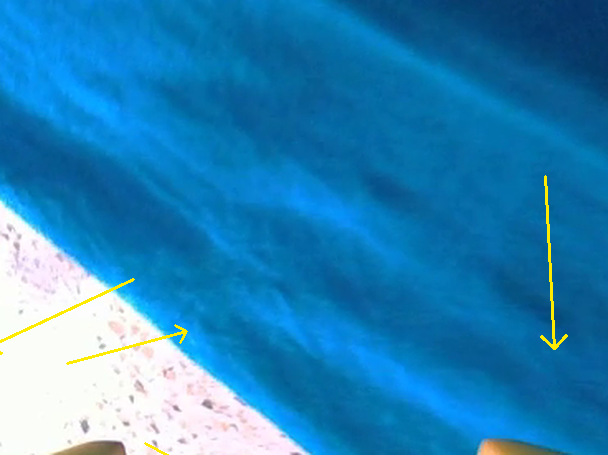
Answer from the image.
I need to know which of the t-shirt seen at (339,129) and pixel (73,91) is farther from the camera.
pixel (73,91)
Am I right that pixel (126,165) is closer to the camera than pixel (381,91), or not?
no
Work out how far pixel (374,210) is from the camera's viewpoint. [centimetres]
11.6 centimetres
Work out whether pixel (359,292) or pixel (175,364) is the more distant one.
pixel (175,364)
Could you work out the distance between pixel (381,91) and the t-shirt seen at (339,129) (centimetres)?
1.0 centimetres
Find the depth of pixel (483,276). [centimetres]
11.1 centimetres
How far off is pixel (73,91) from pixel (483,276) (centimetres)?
9.2 centimetres
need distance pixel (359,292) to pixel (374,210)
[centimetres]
1.7 centimetres
